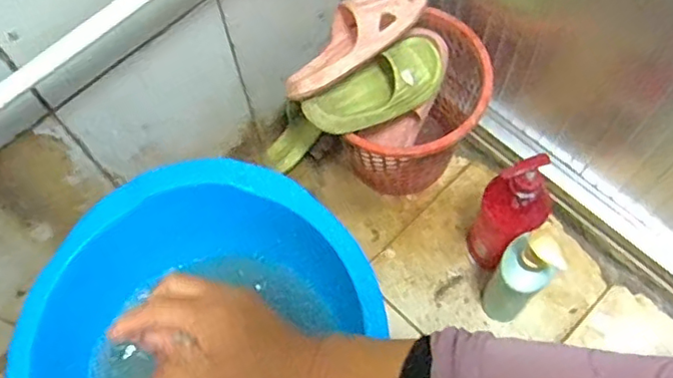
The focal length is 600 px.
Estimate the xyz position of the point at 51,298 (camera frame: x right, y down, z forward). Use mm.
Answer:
(-270, 103, 561)

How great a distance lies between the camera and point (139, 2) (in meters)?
0.665

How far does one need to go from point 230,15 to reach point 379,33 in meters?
0.206

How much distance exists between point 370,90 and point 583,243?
43.4 centimetres

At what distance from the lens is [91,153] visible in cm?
78.6

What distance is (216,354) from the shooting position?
37.9 centimetres

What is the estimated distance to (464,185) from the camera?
104.0 cm

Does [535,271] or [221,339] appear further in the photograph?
[535,271]

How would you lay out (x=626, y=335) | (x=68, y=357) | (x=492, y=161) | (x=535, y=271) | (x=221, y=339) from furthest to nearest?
(x=492, y=161) > (x=626, y=335) > (x=535, y=271) > (x=68, y=357) > (x=221, y=339)

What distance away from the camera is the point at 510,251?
0.780m

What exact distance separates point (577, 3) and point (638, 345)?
0.511 m

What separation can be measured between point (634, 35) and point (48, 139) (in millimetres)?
773

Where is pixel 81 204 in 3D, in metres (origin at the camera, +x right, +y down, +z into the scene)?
(-0.356, 0.021, 0.828)

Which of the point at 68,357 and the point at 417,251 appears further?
the point at 417,251

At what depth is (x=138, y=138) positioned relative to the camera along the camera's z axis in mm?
844

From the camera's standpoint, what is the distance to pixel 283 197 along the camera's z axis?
1.842 ft

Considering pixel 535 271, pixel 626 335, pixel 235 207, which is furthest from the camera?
pixel 626 335

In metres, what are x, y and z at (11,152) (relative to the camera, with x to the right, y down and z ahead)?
(-0.381, -0.042, 0.693)

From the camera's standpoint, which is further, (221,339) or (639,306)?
(639,306)

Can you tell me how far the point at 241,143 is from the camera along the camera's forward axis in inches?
42.06

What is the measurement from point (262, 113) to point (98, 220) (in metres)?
0.475

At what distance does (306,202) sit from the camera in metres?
0.561

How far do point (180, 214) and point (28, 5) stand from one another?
0.256 meters
